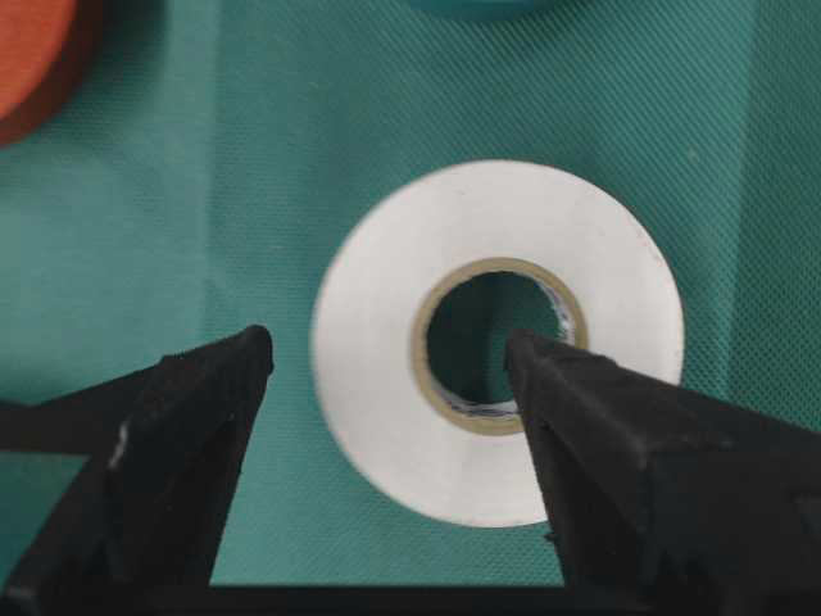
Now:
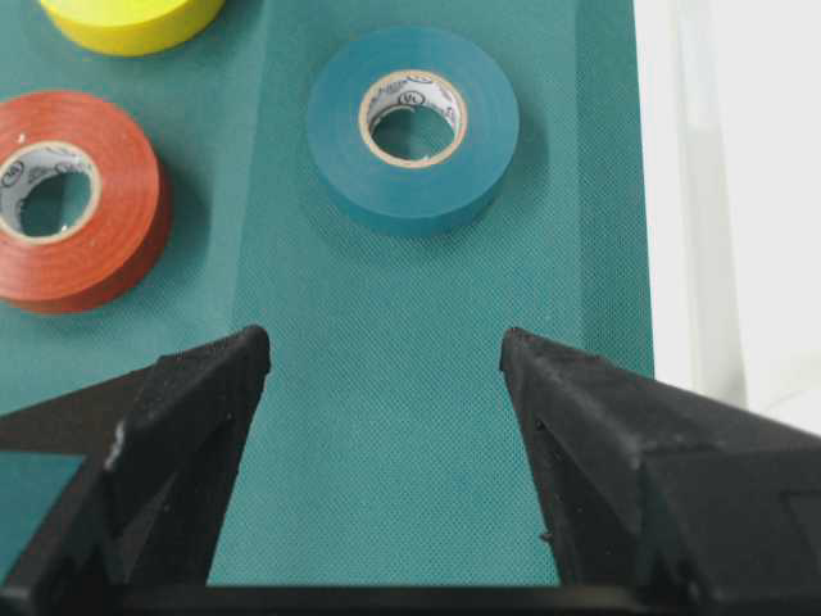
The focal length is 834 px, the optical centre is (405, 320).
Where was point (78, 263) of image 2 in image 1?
out of view
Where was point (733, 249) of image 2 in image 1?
out of view
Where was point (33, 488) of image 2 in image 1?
on the gripper
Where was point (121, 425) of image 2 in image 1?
on the gripper
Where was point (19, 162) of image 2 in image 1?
out of view
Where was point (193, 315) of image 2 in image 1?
[155, 156]
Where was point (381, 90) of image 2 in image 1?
out of view
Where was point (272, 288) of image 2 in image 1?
[271, 111]
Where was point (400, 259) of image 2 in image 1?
[468, 61]
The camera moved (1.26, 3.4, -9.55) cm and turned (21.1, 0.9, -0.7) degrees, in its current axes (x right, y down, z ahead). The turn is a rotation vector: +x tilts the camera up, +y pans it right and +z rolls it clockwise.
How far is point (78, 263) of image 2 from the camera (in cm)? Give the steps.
In image 1: out of view, so can't triangulate
Depth ≈ 26.7 cm
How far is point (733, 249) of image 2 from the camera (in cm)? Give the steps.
In image 1: out of view, so can't triangulate
Depth ≈ 28.8 cm
